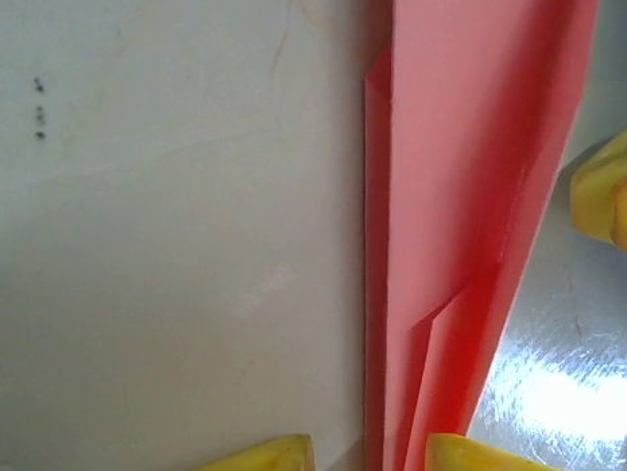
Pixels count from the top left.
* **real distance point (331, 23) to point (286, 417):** 7 cm
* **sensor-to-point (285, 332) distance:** 9 cm
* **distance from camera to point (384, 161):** 10 cm
